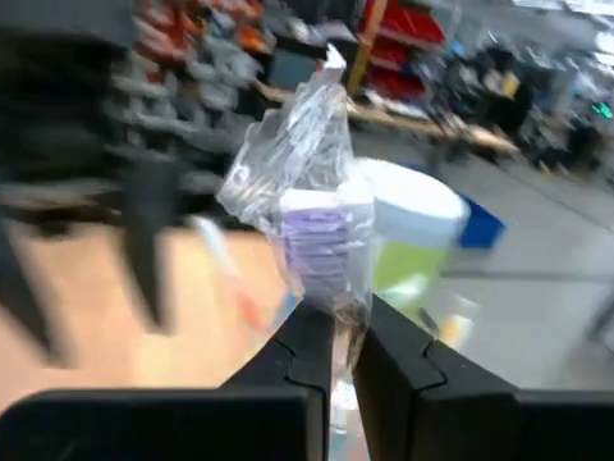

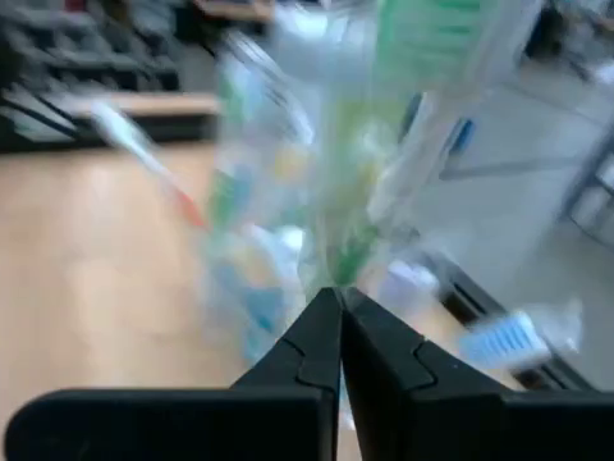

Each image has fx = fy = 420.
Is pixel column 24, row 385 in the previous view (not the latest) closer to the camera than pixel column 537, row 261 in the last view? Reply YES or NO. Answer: YES
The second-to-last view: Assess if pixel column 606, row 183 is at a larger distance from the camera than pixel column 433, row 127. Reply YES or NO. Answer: YES
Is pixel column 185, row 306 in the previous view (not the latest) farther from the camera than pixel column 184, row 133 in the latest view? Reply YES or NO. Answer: NO
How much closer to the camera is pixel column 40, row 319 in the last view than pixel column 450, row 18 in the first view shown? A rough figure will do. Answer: 4.6 meters
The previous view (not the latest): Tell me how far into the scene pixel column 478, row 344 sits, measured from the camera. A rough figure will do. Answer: 2.0 meters
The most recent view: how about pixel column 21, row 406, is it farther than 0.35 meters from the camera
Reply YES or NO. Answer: NO
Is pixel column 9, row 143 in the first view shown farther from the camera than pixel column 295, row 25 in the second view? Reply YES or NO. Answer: NO
